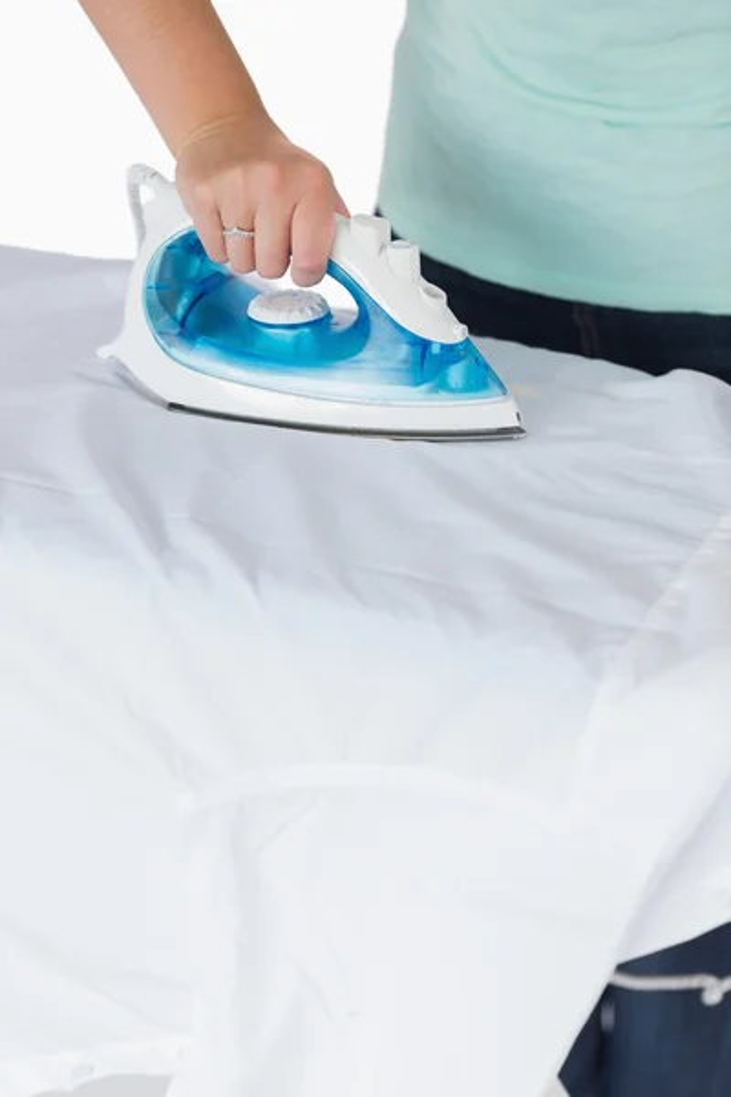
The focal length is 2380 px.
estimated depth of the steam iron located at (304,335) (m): 1.6
